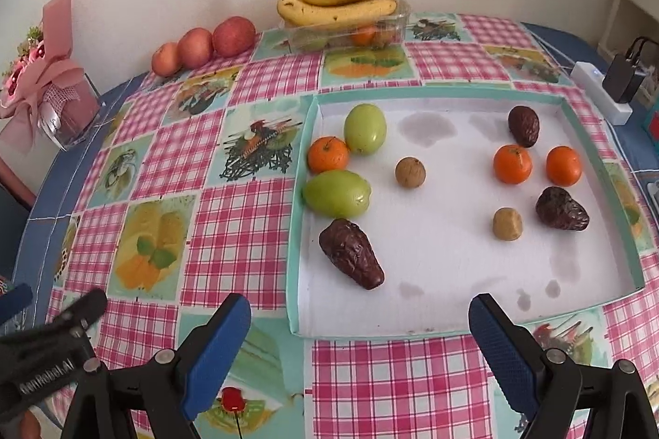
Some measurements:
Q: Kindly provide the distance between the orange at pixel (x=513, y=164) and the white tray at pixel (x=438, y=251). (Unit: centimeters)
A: 9.8 centimetres
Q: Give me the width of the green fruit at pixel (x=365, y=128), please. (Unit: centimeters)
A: 3.7 centimetres
